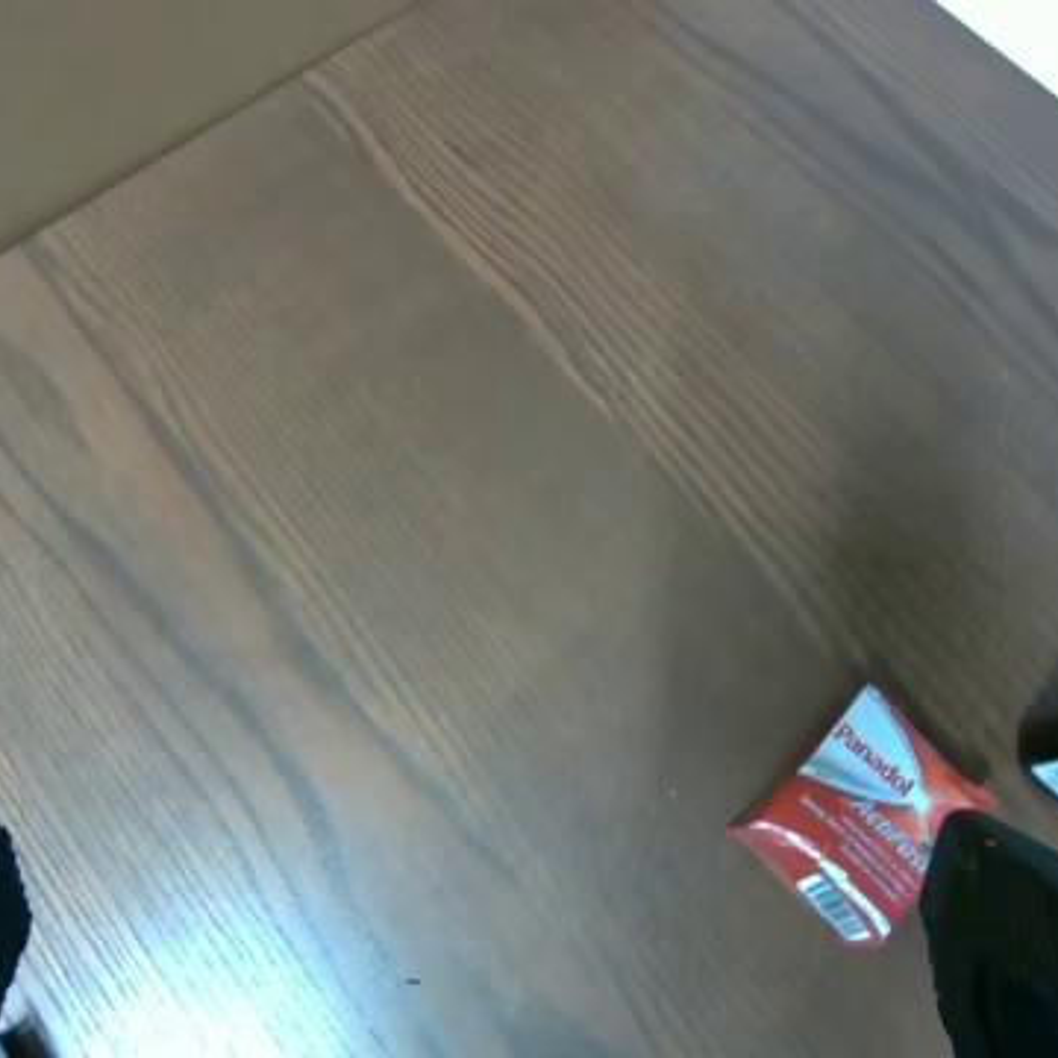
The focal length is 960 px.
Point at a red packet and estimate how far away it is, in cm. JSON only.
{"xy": [844, 827], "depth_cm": 39.5}
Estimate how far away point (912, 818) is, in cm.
39.6
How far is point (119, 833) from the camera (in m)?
0.433
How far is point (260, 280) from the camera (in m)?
0.531
